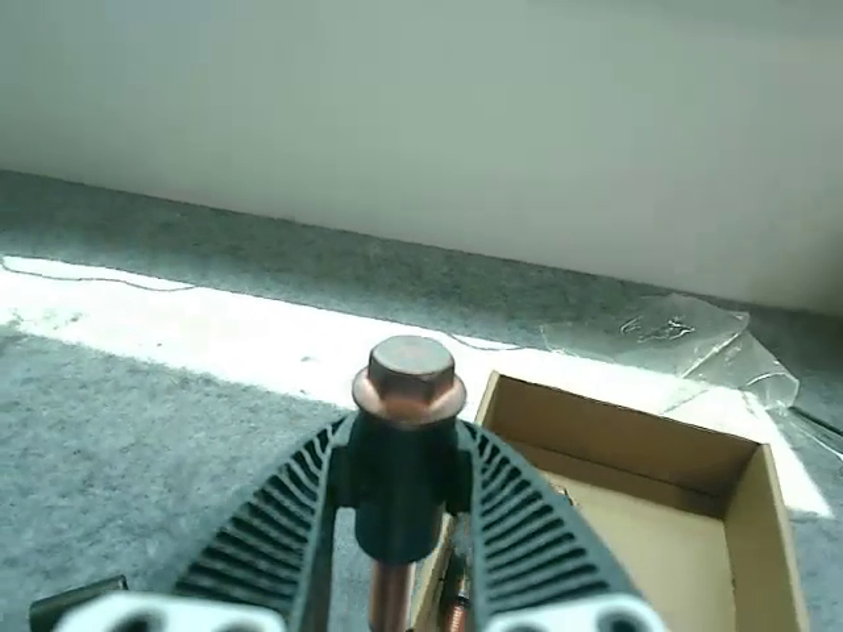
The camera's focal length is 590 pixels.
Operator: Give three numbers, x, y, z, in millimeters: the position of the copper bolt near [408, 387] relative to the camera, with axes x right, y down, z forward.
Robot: (-5, 12, 99)
